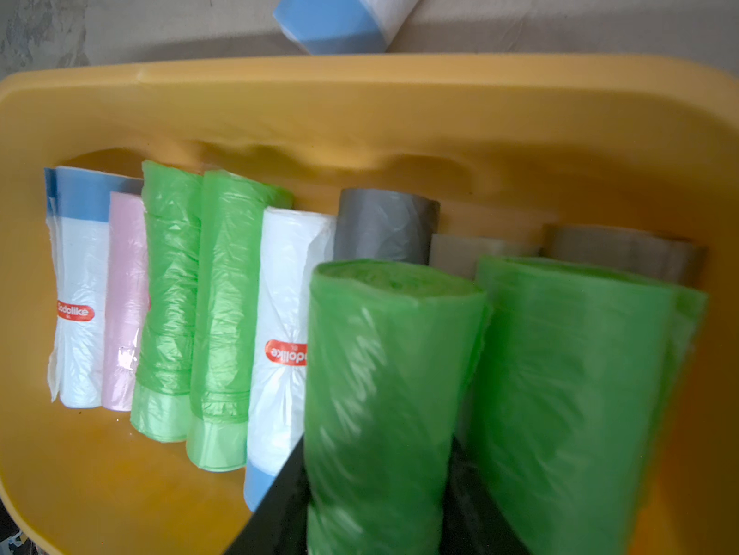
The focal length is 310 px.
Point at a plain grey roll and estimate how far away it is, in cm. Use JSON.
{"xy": [386, 228], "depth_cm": 12.9}
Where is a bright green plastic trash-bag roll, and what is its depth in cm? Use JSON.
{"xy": [238, 199], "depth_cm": 15.4}
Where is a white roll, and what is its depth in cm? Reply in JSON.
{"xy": [296, 234], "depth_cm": 14.0}
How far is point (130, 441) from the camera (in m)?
0.24
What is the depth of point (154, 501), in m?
0.20
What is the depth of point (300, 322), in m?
0.15
